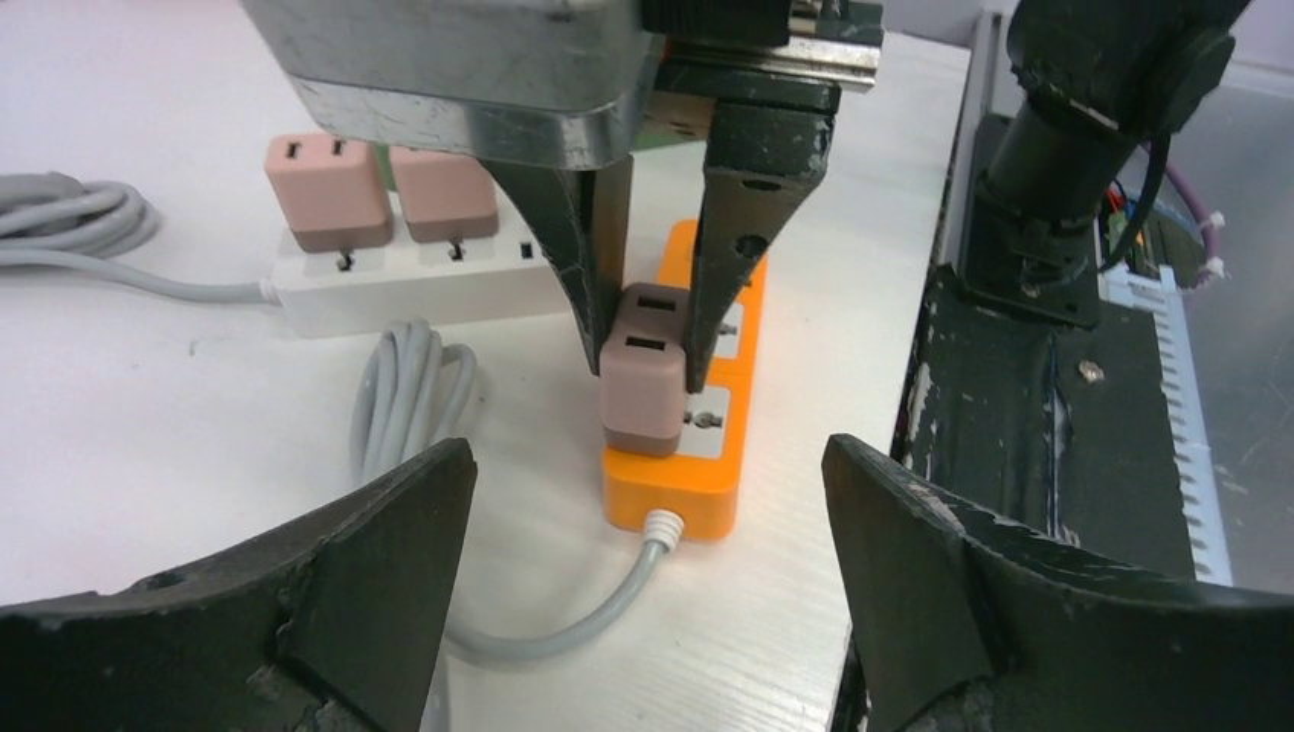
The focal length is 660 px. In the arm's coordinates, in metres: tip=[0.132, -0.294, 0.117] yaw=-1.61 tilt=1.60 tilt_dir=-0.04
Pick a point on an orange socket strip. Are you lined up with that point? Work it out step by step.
Orange socket strip: pixel (685, 484)
Spot straight below the gripper: (642, 626)
Error right in the image: about 0.015 m
Error up in the image: about 0.033 m
Image right, in the arm's axes = (cos(yaw), sin(yaw)) = (cos(-1.61), sin(-1.61)) = (-0.039, -0.999)
Image up, in the arm's axes = (-sin(yaw), cos(yaw)) = (0.999, -0.039)
Move = error right * image right + error up * image up = 0.015 * (-0.039, -0.999) + 0.033 * (0.999, -0.039) = (0.032, -0.016) m
New position = tip + move = (0.132, -0.294) + (0.032, -0.016) = (0.164, -0.310) m
Distance to move = sqrt(0.032^2 + (-0.016)^2) = 0.036 m
Lined up (within 0.02 m)? 0.036 >= 0.02, so no
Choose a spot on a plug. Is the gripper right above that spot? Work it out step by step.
Plug: pixel (321, 166)
Spot straight below the gripper: (642, 626)
Error right in the image: about -0.132 m
Error up in the image: about 0.155 m
Image right, in the arm's axes = (cos(yaw), sin(yaw)) = (cos(-1.61), sin(-1.61)) = (-0.039, -0.999)
Image up, in the arm's axes = (-sin(yaw), cos(yaw)) = (0.999, -0.039)
Move = error right * image right + error up * image up = -0.132 * (-0.039, -0.999) + 0.155 * (0.999, -0.039) = (0.160, 0.126) m
New position = tip + move = (0.132, -0.294) + (0.160, 0.126) = (0.292, -0.168) m
Distance to move = sqrt(0.160^2 + 0.126^2) = 0.204 m
Lined up (within 0.02 m)? 0.204 >= 0.02, so no
